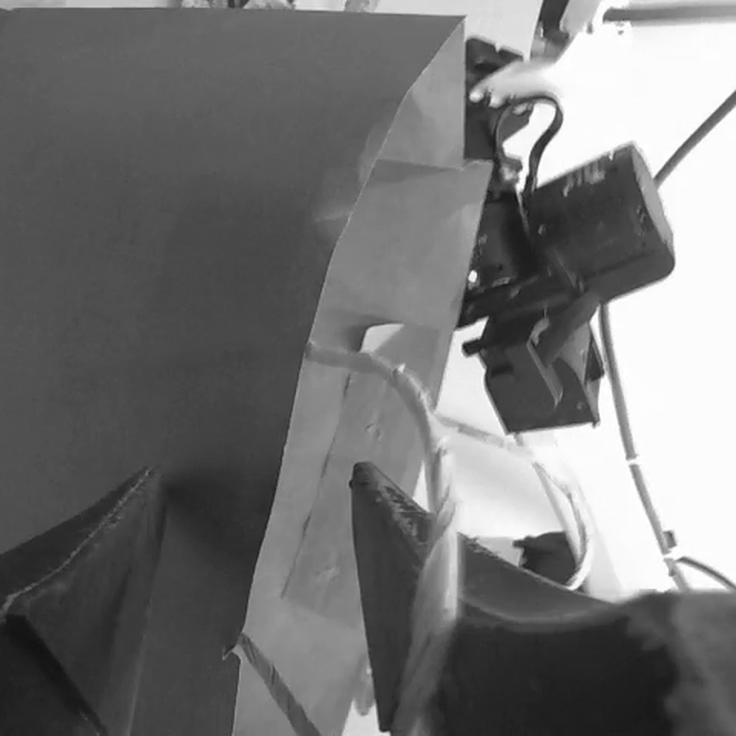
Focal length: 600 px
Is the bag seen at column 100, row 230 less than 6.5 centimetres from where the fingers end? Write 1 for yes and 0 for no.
0
